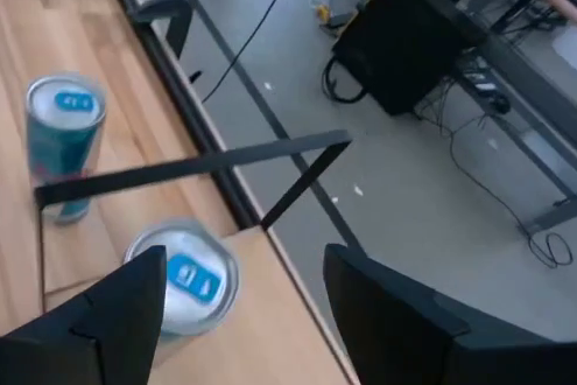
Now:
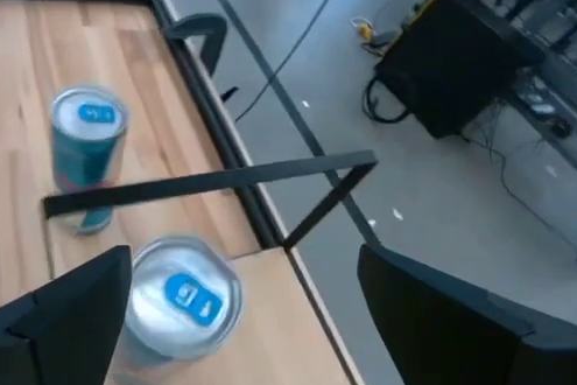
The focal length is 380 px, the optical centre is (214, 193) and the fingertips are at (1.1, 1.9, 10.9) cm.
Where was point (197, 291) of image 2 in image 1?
[195, 271]
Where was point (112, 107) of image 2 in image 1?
[89, 95]
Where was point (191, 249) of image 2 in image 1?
[185, 231]
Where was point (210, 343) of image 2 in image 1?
[213, 319]
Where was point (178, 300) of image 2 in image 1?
[179, 281]
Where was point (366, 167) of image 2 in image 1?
[341, 146]
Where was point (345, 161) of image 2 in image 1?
[322, 141]
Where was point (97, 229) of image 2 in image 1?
[75, 218]
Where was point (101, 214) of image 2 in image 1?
[79, 203]
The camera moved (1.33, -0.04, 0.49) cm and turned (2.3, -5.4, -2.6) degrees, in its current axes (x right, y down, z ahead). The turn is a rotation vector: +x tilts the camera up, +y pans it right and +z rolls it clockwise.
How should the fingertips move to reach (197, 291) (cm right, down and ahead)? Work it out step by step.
Match in image 1: (195, 271)
Lens distortion: small
Without the rotation = (195, 271) rotated by (-2.3, 5.4, 2.6) degrees = (227, 287)
Disparity in x = 227 − 197 = 30 px
Pixels from centre = 227 − 214 = 13 px
Depth = (focal length × move right − pixels from centre × move ahead) ÷ disparity = (380 × 1.33 − 13 × 0.49) ÷ 30 = (505.4 − 6.37) ÷ 30 = 499.03 ÷ 30 = 16.6 cm
Right of the camera = (x − centre x) × depth ÷ focal length = (197 − 214) × 16.6 ÷ 380 = -0.7 cm
Down from the camera = (y − centre y) × depth ÷ focal length = (291 − 193) × 16.6 ÷ 380 = 4.3 cm
Offset = (right, down, depth) − fingertips = (-0.7, 4.3, 16.6) − (1.1, 1.9, 10.9) = (-1.8, 2.4, 5.7) cm
Would closing now pinch that exact spot? no
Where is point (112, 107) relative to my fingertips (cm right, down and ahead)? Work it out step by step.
Match in image 1: (89, 95)
Lens distortion: small
Without the rotation = (89, 95) rotated by (-2.3, 5.4, 2.6) degrees = (133, 109)
Disparity in x = 133 − 112 = 21 px
Pixels from centre = 133 − 214 = -81 px
Depth = (focal length × move right − pixels from centre × move ahead) ÷ disparity = (380 × 1.33 − (-81) × 0.49) ÷ 21 = (505.4 − (-39.69)) ÷ 21 = 545.09 ÷ 21 = 26.0 cm
Right of the camera = (x − centre x) × depth ÷ focal length = (112 − 214) × 26.0 ÷ 380 = -7.0 cm
Down from the camera = (y − centre y) × depth ÷ focal length = (107 − 193) × 26.0 ÷ 380 = -5.9 cm
Offset = (right, down, depth) − fingertips = (-7.0, -5.9, 26.0) − (1.1, 1.9, 10.9) = (-8.1, -7.8, 15.1) cm
Would closing now pinch that exact spot? no
